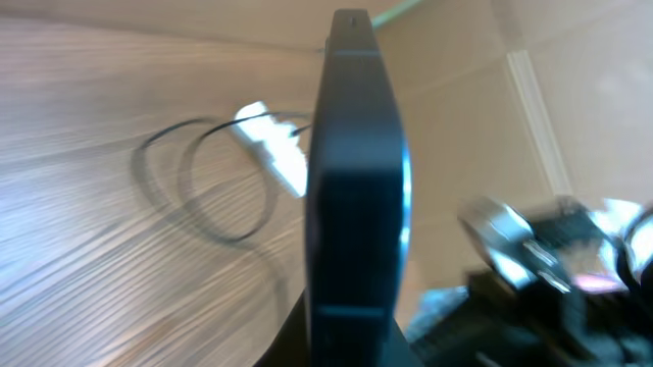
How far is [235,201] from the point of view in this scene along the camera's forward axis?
1.774 ft

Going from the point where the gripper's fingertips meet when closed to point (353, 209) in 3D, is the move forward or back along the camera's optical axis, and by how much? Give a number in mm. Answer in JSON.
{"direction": "back", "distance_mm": 53}

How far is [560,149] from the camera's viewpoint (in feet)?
2.661

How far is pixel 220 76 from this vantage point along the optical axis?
591 mm

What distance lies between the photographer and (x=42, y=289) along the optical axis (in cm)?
31.9

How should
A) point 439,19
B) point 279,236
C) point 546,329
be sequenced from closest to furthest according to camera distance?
point 546,329, point 279,236, point 439,19

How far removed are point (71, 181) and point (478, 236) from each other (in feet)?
1.340

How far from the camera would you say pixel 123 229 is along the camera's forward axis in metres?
0.392

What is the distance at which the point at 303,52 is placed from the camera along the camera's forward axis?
0.853m

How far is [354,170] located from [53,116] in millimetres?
455

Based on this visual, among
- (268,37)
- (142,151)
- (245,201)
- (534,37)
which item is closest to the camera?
(142,151)

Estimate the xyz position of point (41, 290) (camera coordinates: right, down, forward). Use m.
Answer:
(-0.277, 0.103, 0.318)

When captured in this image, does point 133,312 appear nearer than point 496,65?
Yes

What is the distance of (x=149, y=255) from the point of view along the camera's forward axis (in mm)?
408

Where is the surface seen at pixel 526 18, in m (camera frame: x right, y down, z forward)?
(0.466, -0.387, 0.767)

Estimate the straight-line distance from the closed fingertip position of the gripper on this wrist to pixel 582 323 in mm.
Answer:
186

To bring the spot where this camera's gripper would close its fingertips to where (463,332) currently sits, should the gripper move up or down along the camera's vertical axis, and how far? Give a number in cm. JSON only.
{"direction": "down", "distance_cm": 5.8}

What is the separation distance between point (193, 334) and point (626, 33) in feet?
3.275

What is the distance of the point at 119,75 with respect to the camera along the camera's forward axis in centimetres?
44.0

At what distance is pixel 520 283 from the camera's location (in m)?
0.199

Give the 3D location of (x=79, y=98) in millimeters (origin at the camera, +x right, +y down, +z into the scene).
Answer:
(-297, -103, 392)

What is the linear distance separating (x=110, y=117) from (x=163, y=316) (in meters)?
0.257

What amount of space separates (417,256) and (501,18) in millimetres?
697

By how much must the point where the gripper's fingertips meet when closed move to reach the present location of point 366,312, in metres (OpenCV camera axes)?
(0.007, -0.015, -0.046)

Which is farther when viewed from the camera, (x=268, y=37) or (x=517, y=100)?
(x=517, y=100)

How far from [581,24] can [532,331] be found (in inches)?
32.34

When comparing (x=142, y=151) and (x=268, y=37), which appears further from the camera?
(x=268, y=37)
